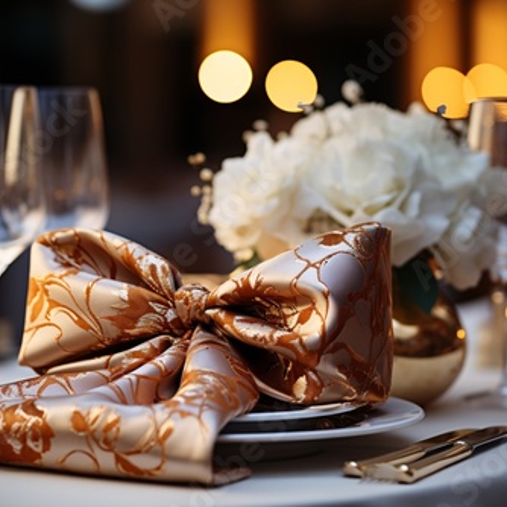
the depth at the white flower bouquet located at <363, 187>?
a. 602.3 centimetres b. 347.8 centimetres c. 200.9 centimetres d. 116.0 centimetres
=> d
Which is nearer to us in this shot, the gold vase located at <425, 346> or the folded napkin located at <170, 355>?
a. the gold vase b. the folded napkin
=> b
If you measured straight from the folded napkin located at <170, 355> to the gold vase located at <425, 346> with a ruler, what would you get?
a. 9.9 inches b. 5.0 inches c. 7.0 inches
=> a
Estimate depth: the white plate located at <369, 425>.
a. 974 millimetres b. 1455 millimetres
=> a
